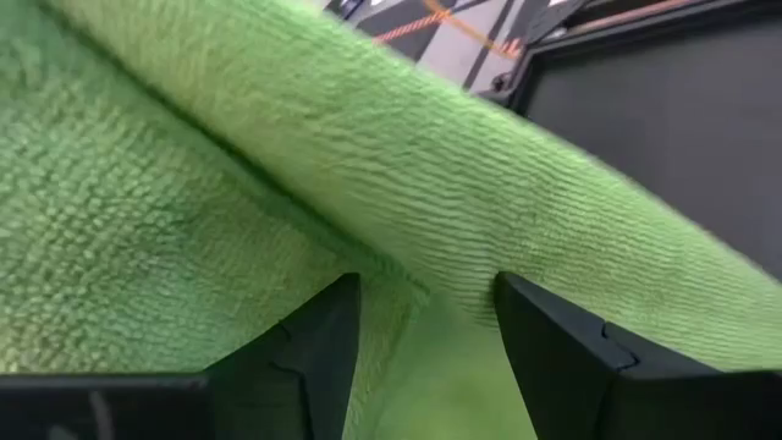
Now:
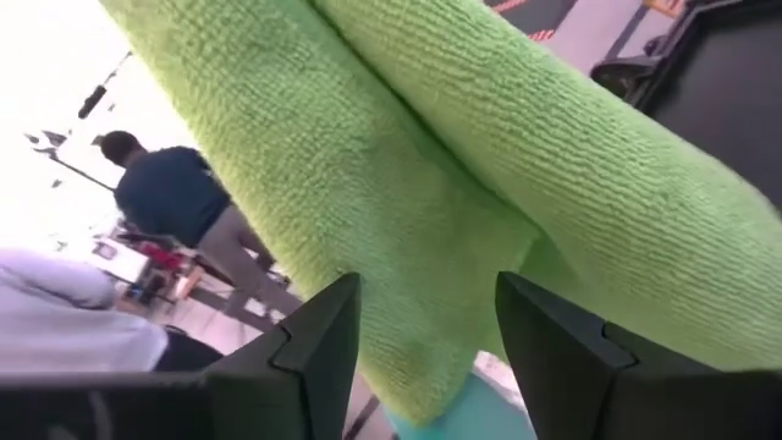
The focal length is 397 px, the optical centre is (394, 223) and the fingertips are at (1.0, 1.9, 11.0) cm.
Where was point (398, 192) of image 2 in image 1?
[241, 266]
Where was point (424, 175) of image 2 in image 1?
[276, 240]
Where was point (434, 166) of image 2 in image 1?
[288, 228]
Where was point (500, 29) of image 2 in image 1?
[350, 45]
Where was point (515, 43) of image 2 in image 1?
[371, 62]
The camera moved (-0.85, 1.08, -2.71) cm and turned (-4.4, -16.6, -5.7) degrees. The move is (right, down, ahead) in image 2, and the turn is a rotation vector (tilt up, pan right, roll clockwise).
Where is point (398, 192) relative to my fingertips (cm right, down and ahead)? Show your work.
In image 1: (241, 266)
Lens distortion: small
Corrected for the turn = (241, 266) rotated by (4.4, 16.6, 5.7) degrees = (361, 225)
Disparity in x = 361 − 398 = -37 px
Pixels from centre = 361 − 394 = -33 px
Depth = (focal length × move right − pixels from centre × move ahead) ÷ disparity = (397 × (-0.85) − (-33) × (-2.71)) ÷ (-37) = (-337.45 − 89.43) ÷ (-37) = -426.88 ÷ (-37) = 11.5 cm
Right of the camera = (x − centre x) × depth ÷ focal length = (398 − 394) × 11.5 ÷ 397 = 0.1 cm
Down from the camera = (y − centre y) × depth ÷ focal length = (192 − 223) × 11.5 ÷ 397 = -0.9 cm
Offset = (right, down, depth) − fingertips = (0.1, -0.9, 11.5) − (1.0, 1.9, 11.0) = (-0.9, -2.8, 0.5) cm
Would the fingertips close on that exact spot? no
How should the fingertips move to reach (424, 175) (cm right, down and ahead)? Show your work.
In image 1: (276, 240)
Lens distortion: small
Corrected for the turn = (276, 240) rotated by (4.4, 16.6, 5.7) degrees = (395, 204)
Disparity in x = 395 − 424 = -29 px
Pixels from centre = 395 − 394 = 1 px
Depth = (focal length × move right − pixels from centre × move ahead) ÷ disparity = (397 × (-0.85) − 1 × (-2.71)) ÷ (-29) = (-337.45 − (-2.71)) ÷ (-29) = -334.74 ÷ (-29) = 11.5 cm
Right of the camera = (x − centre x) × depth ÷ focal length = (424 − 394) × 11.5 ÷ 397 = 0.9 cm
Down from the camera = (y − centre y) × depth ÷ focal length = (175 − 223) × 11.5 ÷ 397 = -1.4 cm
Offset = (right, down, depth) − fingertips = (0.9, -1.4, 11.5) − (1.0, 1.9, 11.0) = (-0.1, -3.3, 0.5) cm
Would the fingertips close on that exact spot? no
